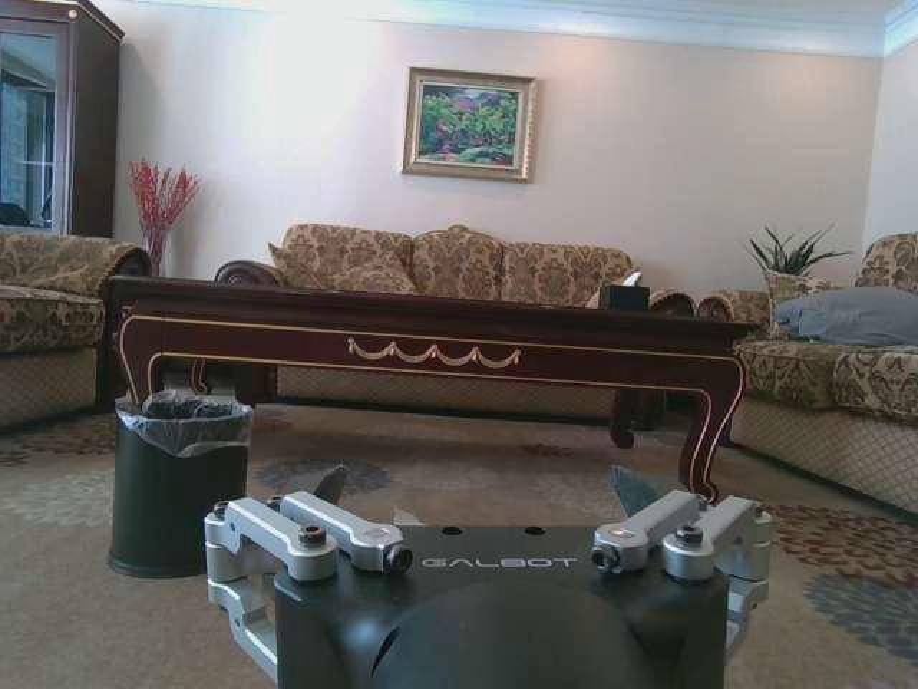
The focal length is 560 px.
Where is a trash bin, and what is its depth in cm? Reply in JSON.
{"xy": [182, 444], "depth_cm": 91.0}
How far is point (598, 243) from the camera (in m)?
3.561
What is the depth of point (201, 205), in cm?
351.8
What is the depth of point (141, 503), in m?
0.919
